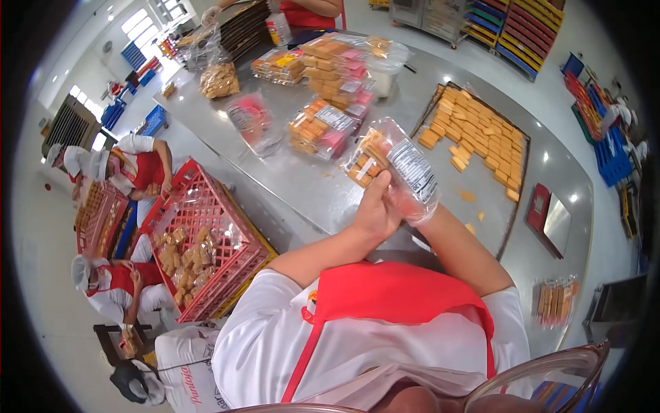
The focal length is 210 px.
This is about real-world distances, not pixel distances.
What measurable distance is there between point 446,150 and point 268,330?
48.5 centimetres

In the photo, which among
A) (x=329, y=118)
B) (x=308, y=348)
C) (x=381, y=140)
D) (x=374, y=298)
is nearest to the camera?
(x=308, y=348)

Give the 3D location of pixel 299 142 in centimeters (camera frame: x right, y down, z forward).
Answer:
(-8.4, -15.7, 48.5)

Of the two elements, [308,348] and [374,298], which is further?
[374,298]

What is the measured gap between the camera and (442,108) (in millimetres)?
444

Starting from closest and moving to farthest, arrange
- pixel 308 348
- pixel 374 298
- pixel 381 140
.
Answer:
pixel 308 348 → pixel 374 298 → pixel 381 140

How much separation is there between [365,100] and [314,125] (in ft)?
0.445

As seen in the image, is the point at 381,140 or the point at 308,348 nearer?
the point at 308,348

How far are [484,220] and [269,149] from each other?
56.0 centimetres

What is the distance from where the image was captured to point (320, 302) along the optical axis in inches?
9.34

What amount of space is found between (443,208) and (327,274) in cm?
19.4

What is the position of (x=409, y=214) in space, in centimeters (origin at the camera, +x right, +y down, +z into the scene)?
(10.2, 0.8, 27.4)

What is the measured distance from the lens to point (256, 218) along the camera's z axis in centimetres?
154.8

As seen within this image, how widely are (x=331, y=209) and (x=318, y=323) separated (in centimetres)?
29.7

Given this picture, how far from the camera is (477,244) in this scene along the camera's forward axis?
26.1 cm

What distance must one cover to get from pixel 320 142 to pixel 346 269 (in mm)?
292

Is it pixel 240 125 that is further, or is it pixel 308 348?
pixel 240 125

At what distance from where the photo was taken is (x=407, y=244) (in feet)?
1.399

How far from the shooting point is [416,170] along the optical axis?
249mm

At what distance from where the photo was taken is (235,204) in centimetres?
132.5

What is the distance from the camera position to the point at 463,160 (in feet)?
1.358

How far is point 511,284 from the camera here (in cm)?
24.3

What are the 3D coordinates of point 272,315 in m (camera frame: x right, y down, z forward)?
(-0.071, 0.123, 0.213)
